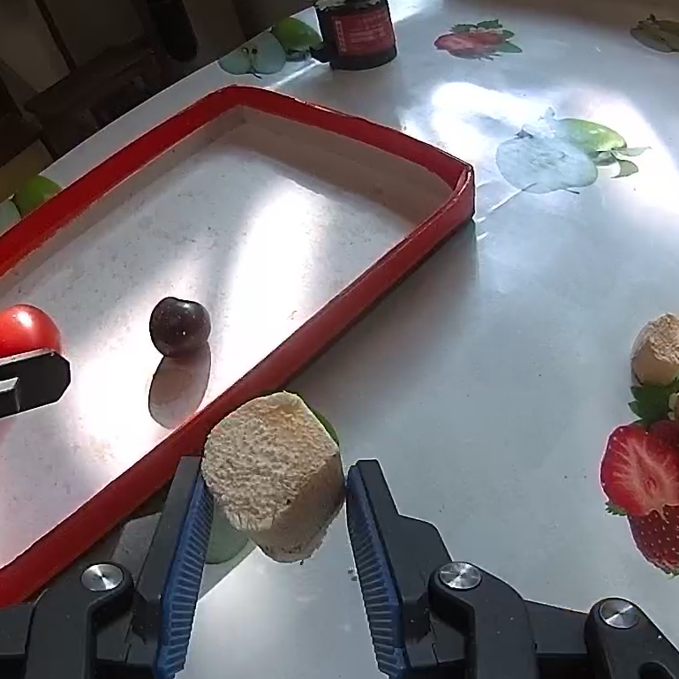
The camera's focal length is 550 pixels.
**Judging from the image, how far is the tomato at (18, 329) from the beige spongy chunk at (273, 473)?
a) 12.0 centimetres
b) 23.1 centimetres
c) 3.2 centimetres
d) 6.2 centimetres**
a

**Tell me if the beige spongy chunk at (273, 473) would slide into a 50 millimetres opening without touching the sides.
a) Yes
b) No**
a

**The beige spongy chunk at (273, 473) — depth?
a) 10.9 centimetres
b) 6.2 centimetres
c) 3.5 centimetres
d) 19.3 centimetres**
a

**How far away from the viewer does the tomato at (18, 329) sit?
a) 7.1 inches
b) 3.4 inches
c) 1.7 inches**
a

